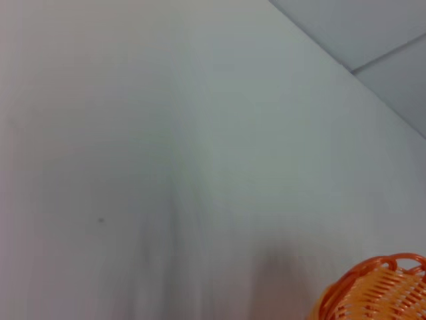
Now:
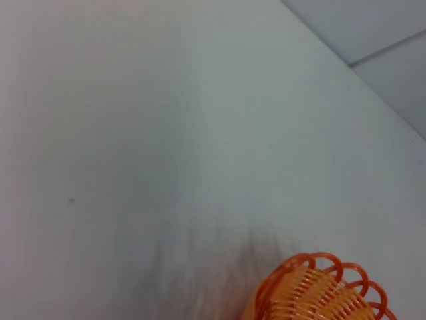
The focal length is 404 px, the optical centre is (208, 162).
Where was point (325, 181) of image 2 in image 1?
[338, 186]
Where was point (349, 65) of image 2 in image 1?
[351, 71]
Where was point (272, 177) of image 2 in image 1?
[288, 184]
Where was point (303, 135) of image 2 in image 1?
[314, 141]
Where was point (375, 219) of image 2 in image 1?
[389, 222]
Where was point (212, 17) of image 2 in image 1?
[219, 29]
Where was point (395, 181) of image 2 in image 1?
[403, 183]
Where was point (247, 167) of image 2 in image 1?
[264, 175]
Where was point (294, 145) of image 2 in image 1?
[306, 152]
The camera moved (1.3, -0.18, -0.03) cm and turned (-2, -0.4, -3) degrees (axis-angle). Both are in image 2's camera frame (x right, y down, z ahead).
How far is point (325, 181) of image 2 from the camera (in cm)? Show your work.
Match in image 1: (338, 186)
Lens distortion: small
Corrected for the turn = (338, 186) rotated by (2, 0.4, 3) degrees = (340, 179)
Shift in x = 340 - 325 = 15 px
Pixels from centre = 340 - 208 = 132 px
Depth = (focal length × move right - pixels from centre × move ahead) / shift = (404 × 1.3 - 132 × (-0.03)) / 15 = (525.2 - (-3.96)) / 15 = 529.16 / 15 = 35.3 cm
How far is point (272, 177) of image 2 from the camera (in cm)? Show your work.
Match in image 1: (288, 184)
Lens distortion: small
Corrected for the turn = (288, 184) rotated by (2, 0.4, 3) degrees = (290, 174)
Shift in x = 290 - 272 = 18 px
Pixels from centre = 290 - 208 = 82 px
Depth = (focal length × move right - pixels from centre × move ahead) / shift = (404 × 1.3 - 82 × (-0.03)) / 18 = (525.2 - (-2.46)) / 18 = 527.66 / 18 = 29.3 cm
